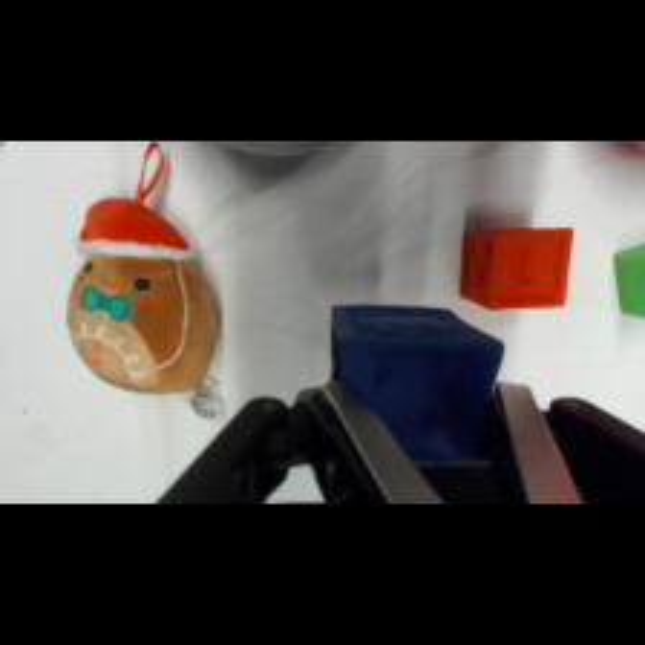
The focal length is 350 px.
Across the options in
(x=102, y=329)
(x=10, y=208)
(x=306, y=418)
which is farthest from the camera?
(x=10, y=208)

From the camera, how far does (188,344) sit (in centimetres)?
23.1

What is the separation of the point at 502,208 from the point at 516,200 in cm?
1.3

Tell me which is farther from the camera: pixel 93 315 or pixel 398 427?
pixel 93 315

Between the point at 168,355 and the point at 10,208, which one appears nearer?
the point at 168,355

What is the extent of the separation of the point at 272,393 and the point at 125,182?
0.21 meters

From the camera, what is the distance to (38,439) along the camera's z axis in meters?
0.32

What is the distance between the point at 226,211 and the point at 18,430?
0.28 metres

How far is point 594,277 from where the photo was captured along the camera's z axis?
0.982 feet

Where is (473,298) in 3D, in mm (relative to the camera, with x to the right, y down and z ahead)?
(117, -23, 272)

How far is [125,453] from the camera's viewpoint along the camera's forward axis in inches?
12.83

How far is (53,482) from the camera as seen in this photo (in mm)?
330

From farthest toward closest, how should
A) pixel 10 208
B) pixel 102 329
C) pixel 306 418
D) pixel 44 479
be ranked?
pixel 44 479
pixel 10 208
pixel 102 329
pixel 306 418

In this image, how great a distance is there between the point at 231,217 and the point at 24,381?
233mm

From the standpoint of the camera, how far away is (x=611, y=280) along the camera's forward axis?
301mm

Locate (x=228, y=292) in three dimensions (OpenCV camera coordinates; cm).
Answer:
(-7.9, -2.9, 29.1)

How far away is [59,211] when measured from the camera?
269mm

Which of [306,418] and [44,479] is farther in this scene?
[44,479]

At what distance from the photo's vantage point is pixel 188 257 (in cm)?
24.5

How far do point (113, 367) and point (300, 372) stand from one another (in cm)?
14.7

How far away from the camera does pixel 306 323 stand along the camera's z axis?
11.84 inches

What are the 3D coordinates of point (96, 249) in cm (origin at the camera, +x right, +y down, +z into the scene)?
(-14.6, -5.0, 22.3)

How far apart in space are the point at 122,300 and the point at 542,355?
0.34 metres
